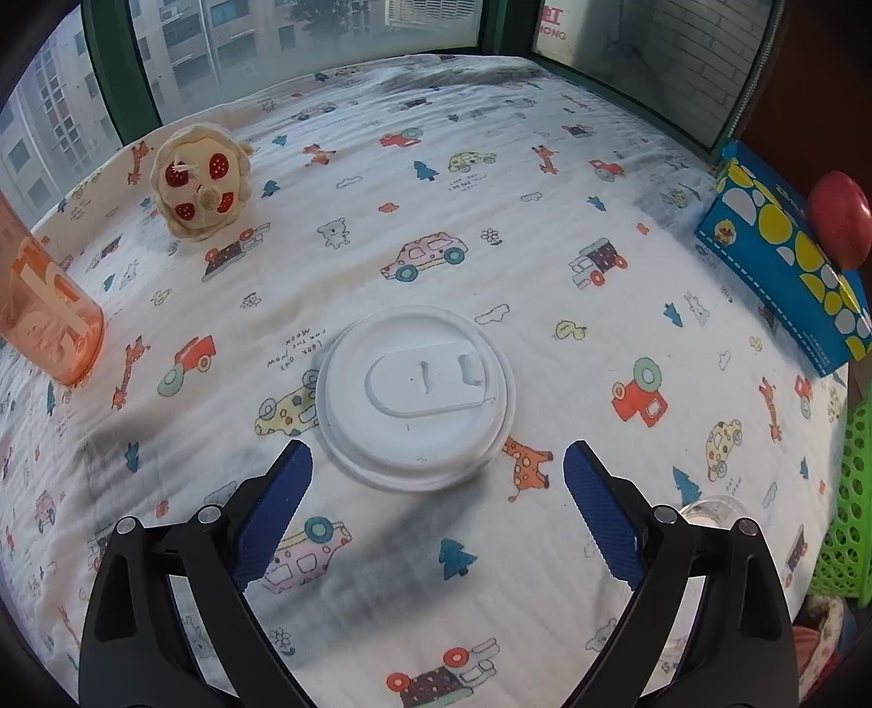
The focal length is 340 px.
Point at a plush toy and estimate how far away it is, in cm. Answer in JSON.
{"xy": [201, 168], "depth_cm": 15.4}
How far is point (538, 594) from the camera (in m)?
0.116
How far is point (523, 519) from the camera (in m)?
0.133
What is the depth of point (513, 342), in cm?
17.3
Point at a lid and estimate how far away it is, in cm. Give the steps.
Pixel: (413, 391)
Edge pixels: (415, 305), (415, 490)
Size in pixels = 490 − 305 = 185 px
Actual size ≈ 8.4 cm
Distance = focal length × actual size / size in pixels = 340 × 8.4 / 185 = 15.4 cm
